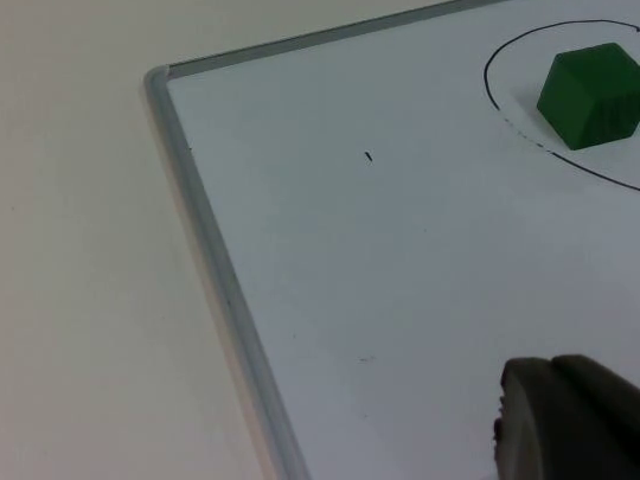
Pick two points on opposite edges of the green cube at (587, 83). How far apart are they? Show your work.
True size ~ 6.7 cm
Endpoints: (580, 50), (600, 144)
Size in the image = sqrt((600 - 580)**2 + (144 - 50)**2) = 96 px
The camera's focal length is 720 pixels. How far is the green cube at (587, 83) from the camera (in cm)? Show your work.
Distance from the camera = focal length * true size / size in the image = 720 * 6.7 / 96 = 50.2 cm
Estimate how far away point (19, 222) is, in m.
0.491
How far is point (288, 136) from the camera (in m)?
0.538
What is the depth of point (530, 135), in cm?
53.1
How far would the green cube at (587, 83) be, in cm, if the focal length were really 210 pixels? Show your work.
Distance from the camera = focal length * true size / size in the image = 210 * 6.7 / 96 = 14.7 cm
